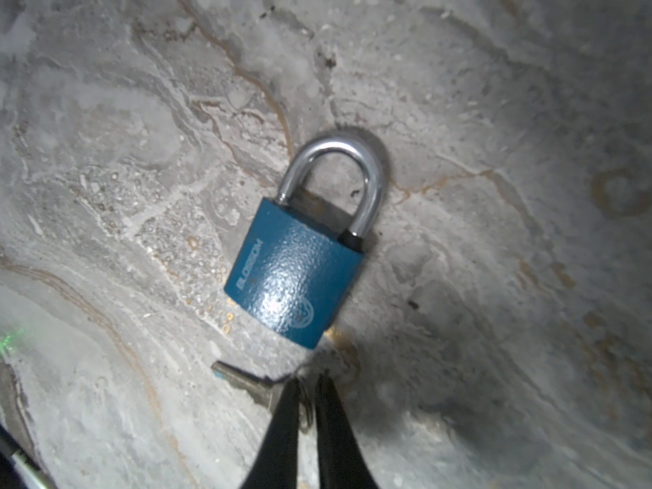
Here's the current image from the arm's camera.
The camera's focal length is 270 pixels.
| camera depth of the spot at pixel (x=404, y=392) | 9.8cm |
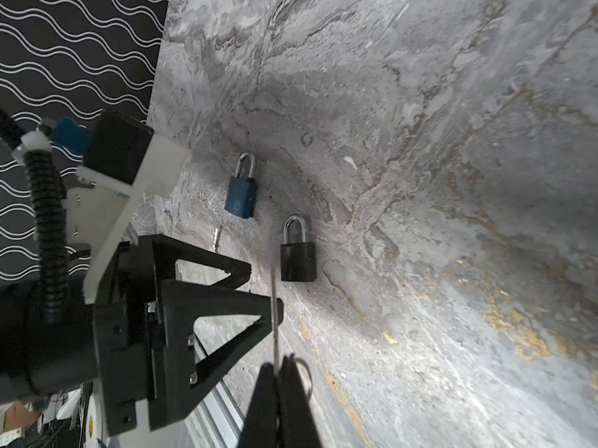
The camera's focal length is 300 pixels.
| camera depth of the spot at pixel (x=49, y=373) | 13.8cm |
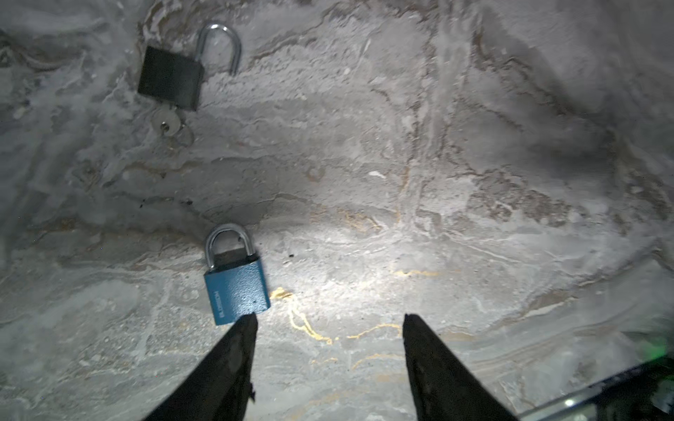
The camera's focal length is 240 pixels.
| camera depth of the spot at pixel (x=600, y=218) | 24.8cm |
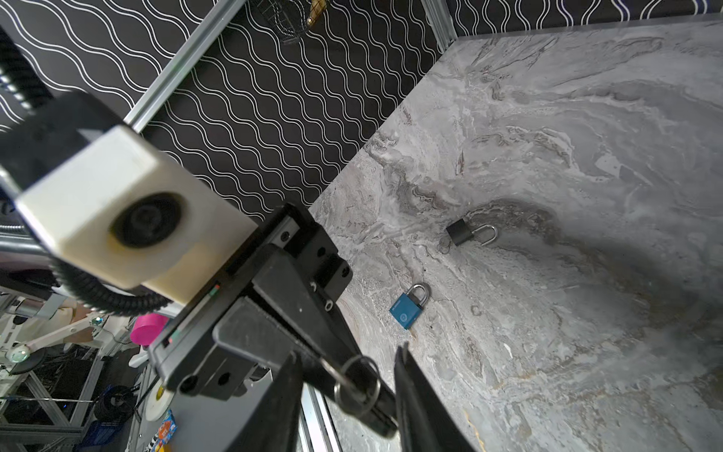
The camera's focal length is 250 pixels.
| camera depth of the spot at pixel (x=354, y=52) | 63.6cm |
